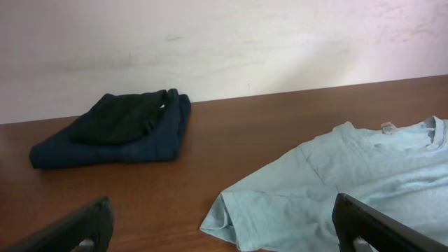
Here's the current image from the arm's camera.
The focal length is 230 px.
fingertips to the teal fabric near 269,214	0.22 metres
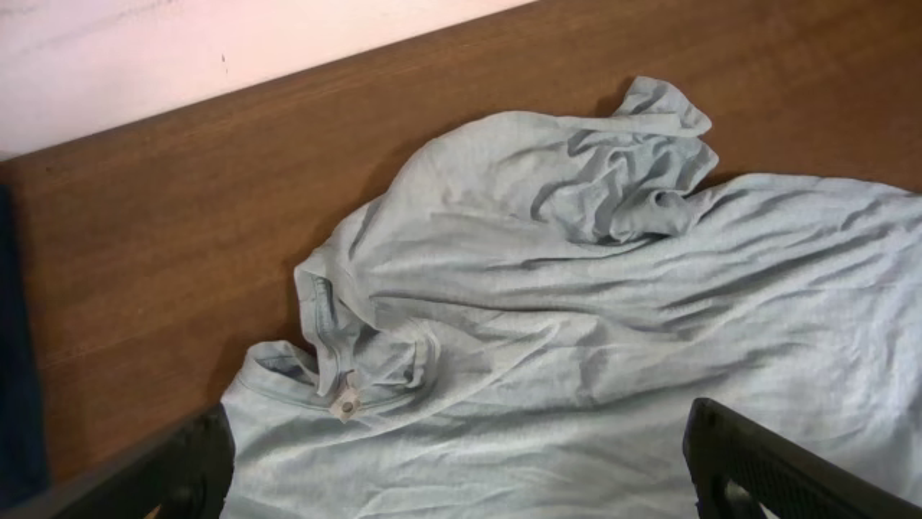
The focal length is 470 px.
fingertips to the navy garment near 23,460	0.32 metres
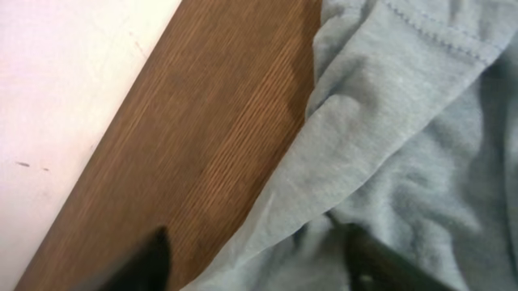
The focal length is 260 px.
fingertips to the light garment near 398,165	0.06 metres
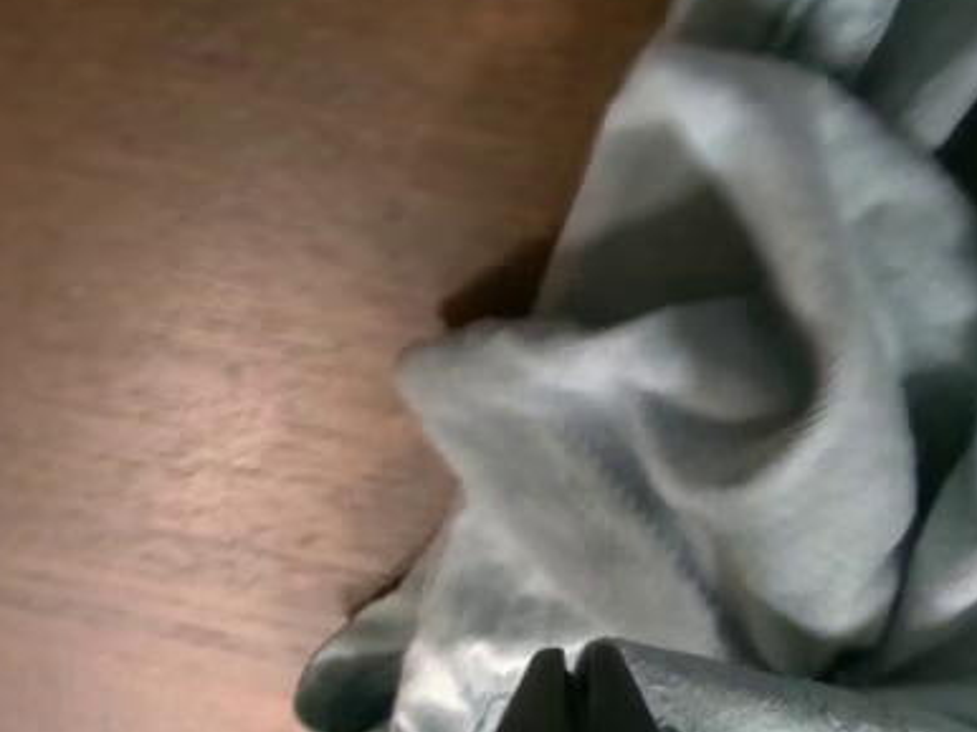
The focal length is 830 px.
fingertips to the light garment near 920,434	0.05 metres
